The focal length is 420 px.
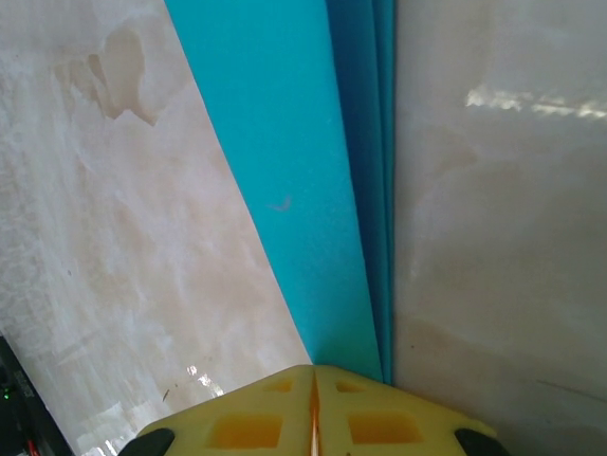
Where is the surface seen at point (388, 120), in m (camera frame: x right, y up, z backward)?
(0.013, 0.017, -0.065)

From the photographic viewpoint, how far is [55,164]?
0.624 feet

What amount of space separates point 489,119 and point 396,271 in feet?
0.096

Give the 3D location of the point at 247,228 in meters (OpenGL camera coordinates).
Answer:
(-0.013, 0.000, -0.099)

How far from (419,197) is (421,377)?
0.032 meters

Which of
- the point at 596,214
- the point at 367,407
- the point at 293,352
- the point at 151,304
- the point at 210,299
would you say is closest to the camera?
the point at 596,214

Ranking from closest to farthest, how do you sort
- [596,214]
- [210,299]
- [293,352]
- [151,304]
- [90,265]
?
[596,214] < [293,352] < [210,299] < [151,304] < [90,265]

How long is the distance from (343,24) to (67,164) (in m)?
0.158

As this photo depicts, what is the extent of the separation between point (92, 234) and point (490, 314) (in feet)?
0.535

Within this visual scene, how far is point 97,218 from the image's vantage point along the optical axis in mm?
168

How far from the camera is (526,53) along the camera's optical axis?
5.1cm

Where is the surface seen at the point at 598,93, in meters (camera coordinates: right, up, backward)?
(0.034, 0.016, -0.047)

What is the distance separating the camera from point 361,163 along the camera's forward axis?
0.068m

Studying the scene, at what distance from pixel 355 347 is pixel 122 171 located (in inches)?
4.07

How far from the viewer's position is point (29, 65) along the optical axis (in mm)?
185

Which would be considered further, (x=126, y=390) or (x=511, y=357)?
(x=126, y=390)

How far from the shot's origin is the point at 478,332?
64 millimetres

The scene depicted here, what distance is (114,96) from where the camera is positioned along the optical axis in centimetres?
13.3

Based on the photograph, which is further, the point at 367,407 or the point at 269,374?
the point at 269,374

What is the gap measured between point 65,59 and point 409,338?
158mm

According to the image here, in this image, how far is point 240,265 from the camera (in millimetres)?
105

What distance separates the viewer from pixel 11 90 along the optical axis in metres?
0.213

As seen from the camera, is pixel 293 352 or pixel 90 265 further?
pixel 90 265
